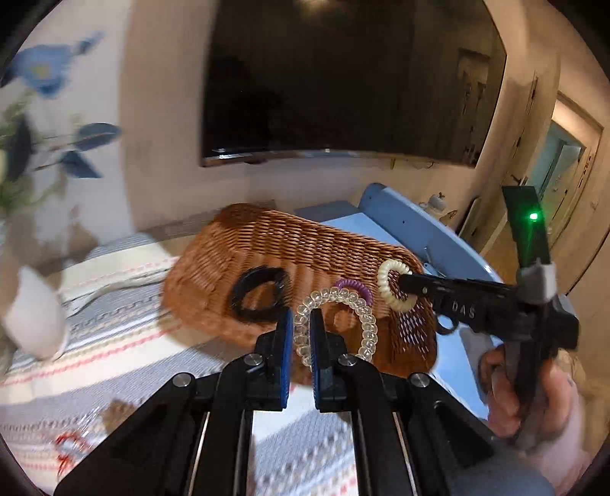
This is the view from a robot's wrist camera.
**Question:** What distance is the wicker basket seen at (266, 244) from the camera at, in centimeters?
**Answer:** Seen from the camera, the wicker basket seen at (266, 244) lies at a depth of 33.6 cm.

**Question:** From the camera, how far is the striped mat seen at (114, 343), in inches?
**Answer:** The camera sees the striped mat seen at (114, 343) at a depth of 7.7 in.

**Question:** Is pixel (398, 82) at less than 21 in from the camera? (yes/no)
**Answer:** yes

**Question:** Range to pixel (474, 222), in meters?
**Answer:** Pixel (474, 222) has a depth from the camera of 1.753 m.

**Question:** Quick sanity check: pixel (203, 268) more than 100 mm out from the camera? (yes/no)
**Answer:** yes

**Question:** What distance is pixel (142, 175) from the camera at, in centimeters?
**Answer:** The camera sees pixel (142, 175) at a depth of 24.7 cm.

